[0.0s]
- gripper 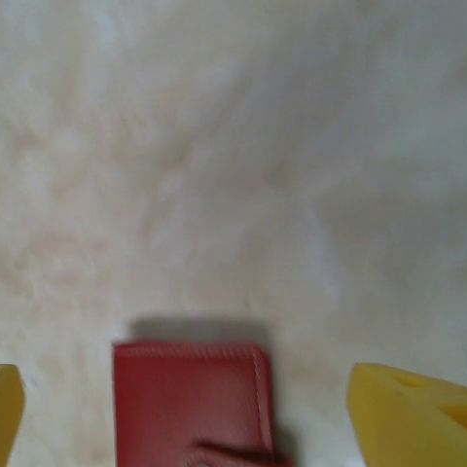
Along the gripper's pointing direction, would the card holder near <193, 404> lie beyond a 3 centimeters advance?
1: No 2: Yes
2
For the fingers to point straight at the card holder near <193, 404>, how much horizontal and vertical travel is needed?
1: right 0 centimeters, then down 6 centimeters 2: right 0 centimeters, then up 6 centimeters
1
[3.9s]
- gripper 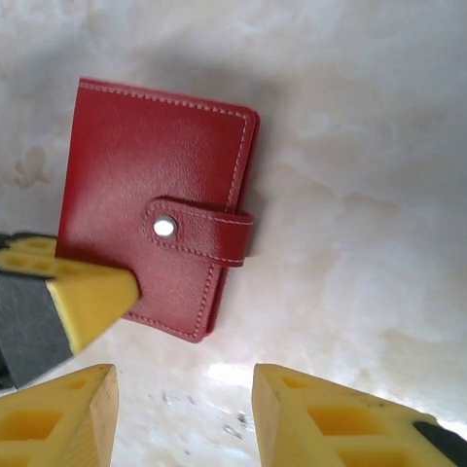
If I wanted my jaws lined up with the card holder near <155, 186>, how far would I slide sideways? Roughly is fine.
left 1 centimeter
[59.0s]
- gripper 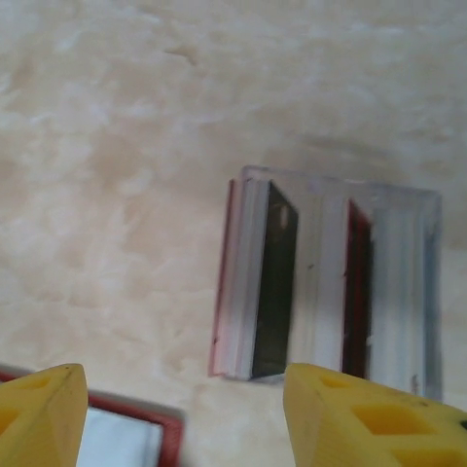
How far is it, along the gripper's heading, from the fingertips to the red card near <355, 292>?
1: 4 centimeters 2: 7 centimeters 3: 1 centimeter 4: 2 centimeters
2
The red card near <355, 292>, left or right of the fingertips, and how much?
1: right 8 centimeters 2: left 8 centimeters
1
